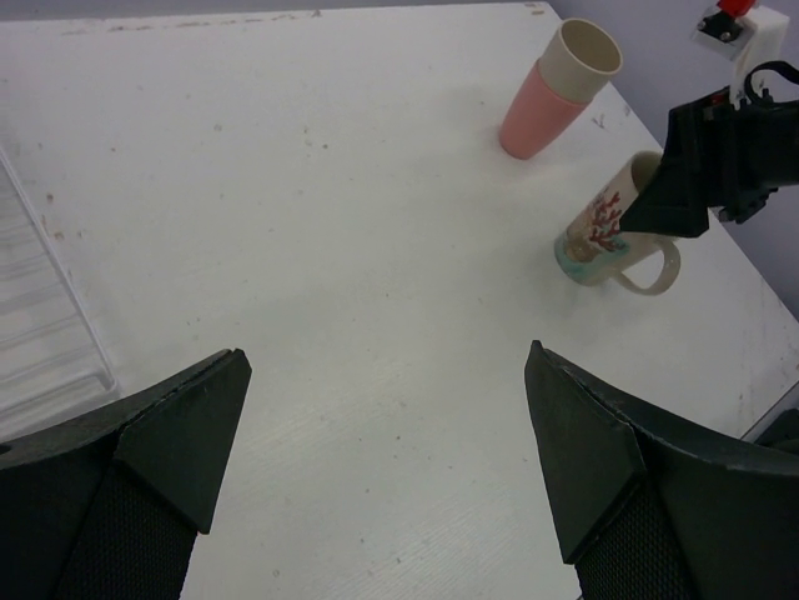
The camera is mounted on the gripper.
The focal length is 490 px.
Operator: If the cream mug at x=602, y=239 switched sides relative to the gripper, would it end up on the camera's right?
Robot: no
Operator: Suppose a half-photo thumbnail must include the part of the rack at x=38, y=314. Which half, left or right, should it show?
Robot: left
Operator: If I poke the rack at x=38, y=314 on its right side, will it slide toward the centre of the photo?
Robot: no
